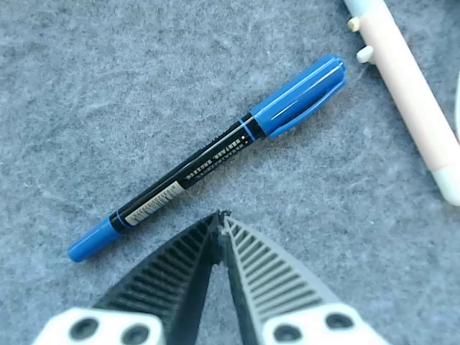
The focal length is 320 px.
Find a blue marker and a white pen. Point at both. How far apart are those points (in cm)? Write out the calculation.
Blue marker: at (216, 154), depth ≈ 13.3 cm
White pen: at (410, 86), depth ≈ 12.6 cm
Gap in the image plane ≈ 7.9 cm
Depth gap = 13.3 − 12.6 = 0.7 cm
Distance = √(gap in the image plane² + depth gap²) = √(7.9² + 0.7²) = 7.9 cm
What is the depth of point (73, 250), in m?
0.141
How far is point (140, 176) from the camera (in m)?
0.147
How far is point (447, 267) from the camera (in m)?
0.122
